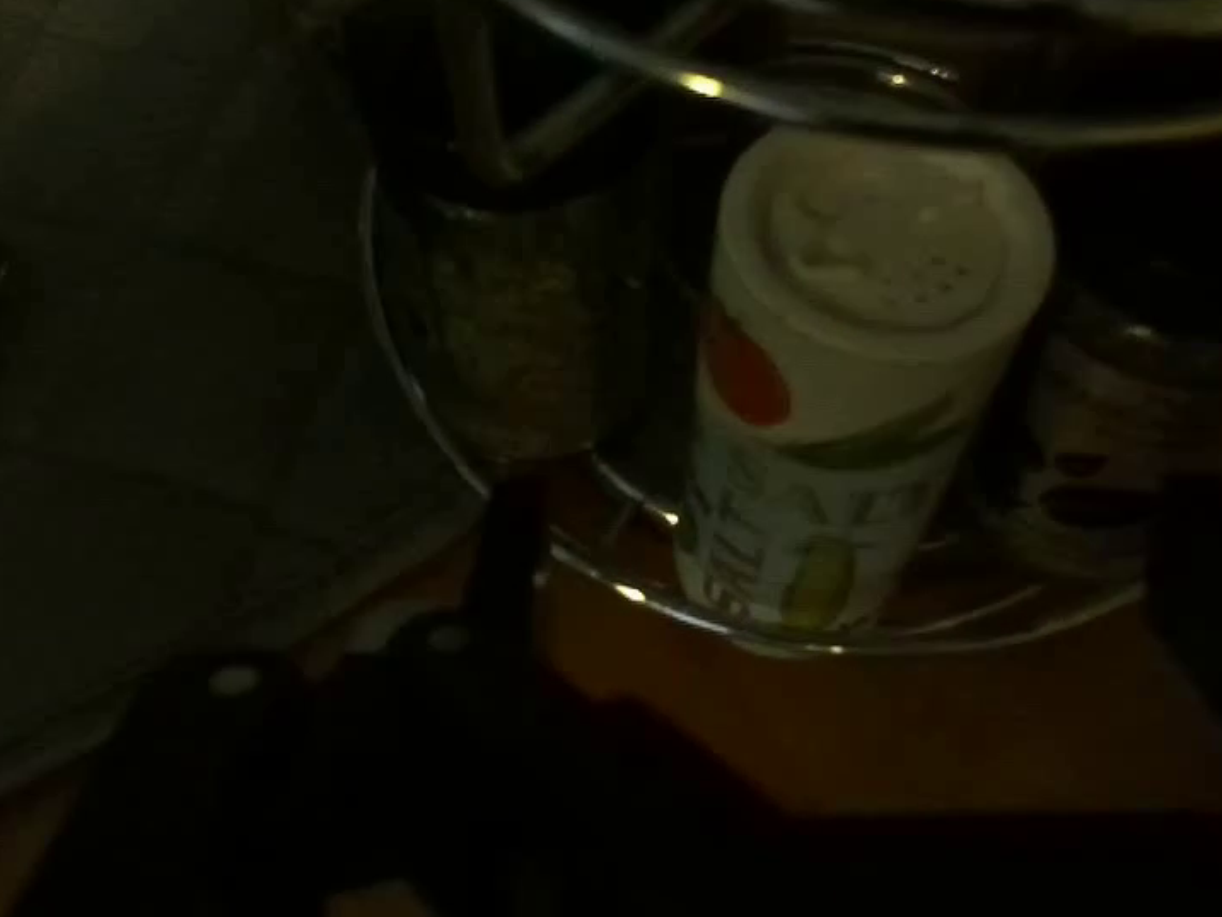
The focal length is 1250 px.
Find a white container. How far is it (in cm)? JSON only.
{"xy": [879, 265], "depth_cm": 14.3}
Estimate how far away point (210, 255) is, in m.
0.27
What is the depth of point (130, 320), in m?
0.26
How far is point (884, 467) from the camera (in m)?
0.16
